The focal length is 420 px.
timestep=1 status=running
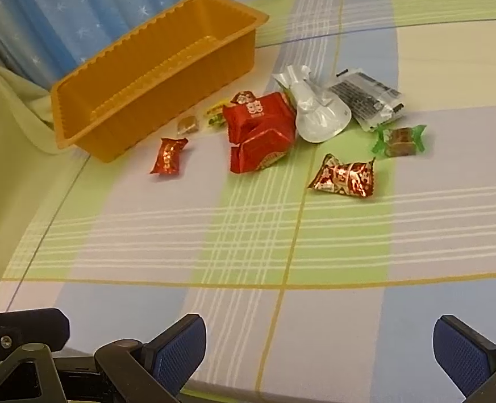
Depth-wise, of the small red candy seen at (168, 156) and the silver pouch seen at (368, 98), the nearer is the silver pouch.
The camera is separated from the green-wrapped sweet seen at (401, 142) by 32 cm.
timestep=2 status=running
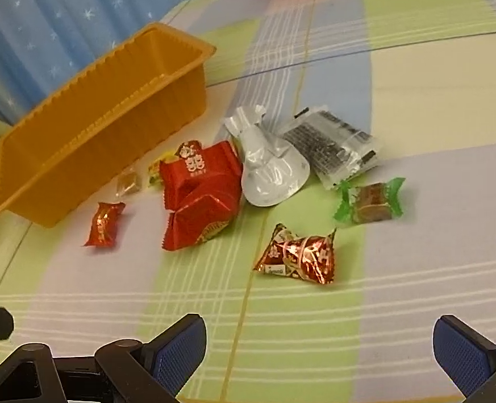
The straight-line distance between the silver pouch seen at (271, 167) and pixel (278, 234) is 6 cm.
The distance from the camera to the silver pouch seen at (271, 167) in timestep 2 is 30 cm.
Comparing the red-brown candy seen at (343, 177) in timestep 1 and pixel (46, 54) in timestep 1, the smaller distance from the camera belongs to the red-brown candy seen at (343, 177) in timestep 1.
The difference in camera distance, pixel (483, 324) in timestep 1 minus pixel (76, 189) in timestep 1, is -26 cm.
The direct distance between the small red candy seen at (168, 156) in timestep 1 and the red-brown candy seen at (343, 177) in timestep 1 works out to 19 cm.
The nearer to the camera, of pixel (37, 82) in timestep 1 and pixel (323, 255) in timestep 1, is pixel (323, 255) in timestep 1.
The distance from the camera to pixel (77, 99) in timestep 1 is 58 cm.
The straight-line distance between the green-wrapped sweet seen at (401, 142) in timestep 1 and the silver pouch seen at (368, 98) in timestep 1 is 6 cm.
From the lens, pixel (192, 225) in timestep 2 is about 30 cm away.
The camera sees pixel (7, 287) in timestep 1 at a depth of 42 cm.
